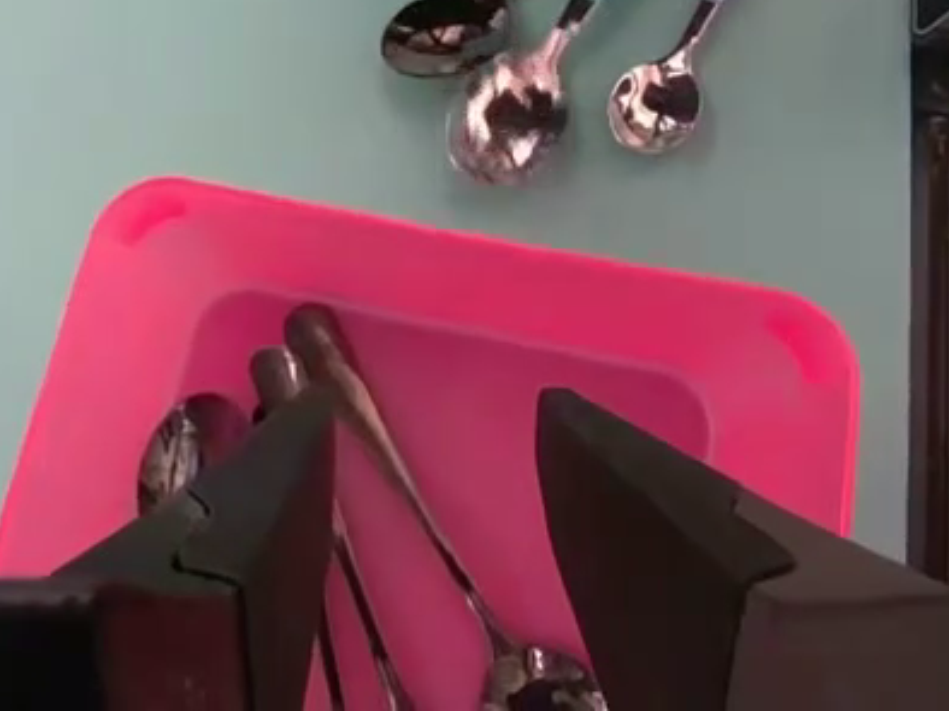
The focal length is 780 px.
Input: Along the approach vector, what's the offset from the TCP to the silver spoon @ 446,32 in inches?
Output: 7.5 inches.
Input: Which way should you move, and how far in each direction, so you point directly at the silver spoon @ 446,32 in inches?
Output: Right: 0.7 inches and up: 1.8 inches.
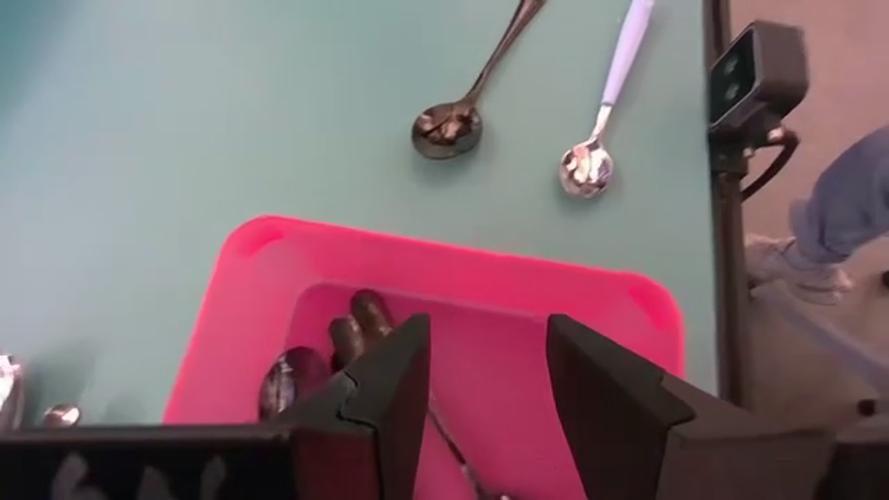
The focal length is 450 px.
Input: Along the approach vector, what's the offset from the TCP to the all-metal spoon @ 446,132 in inches?
Output: 7.0 inches.
Input: Which way should you move, and how far in each direction, so you point directly at the silver spoon @ 63,414 in inches?
Output: Left: 7.8 inches and down: 3.6 inches.
